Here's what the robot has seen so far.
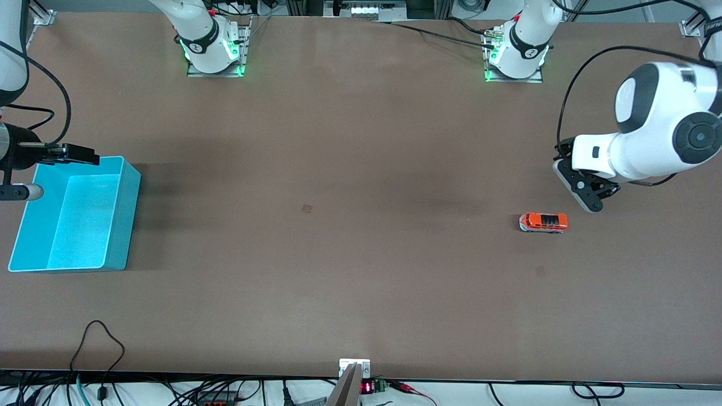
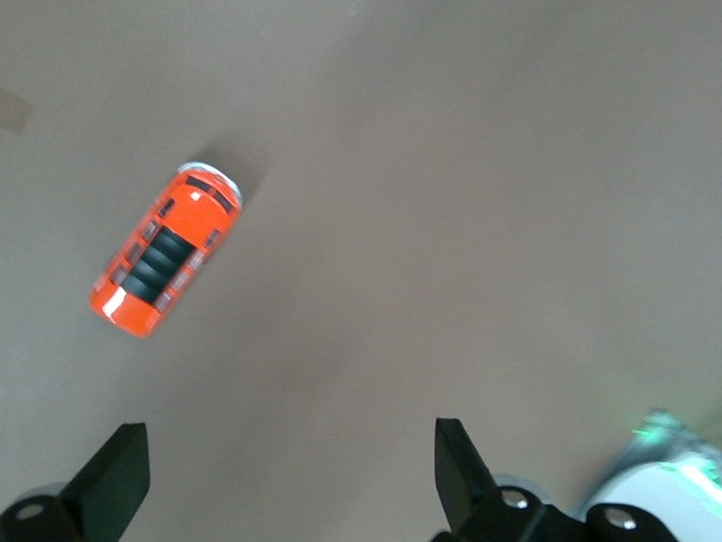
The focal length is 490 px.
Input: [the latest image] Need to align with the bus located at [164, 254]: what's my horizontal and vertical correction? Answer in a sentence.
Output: The gripper is lined up with the bus located at [164, 254] once it moves 9 centimeters to the left and 4 centimeters up.
